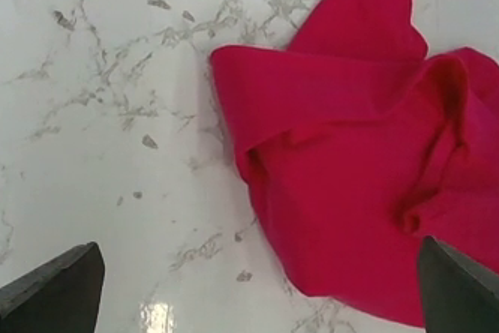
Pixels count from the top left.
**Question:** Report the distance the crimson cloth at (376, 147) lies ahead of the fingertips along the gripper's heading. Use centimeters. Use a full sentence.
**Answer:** Along where the gripper points, the separation between its tips and the crimson cloth at (376, 147) is 18.2 centimeters.

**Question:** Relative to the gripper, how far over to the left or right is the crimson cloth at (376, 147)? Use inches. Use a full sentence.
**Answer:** Laterally, the crimson cloth at (376, 147) lies away from the gripper tips by 3.0 inches to the right.

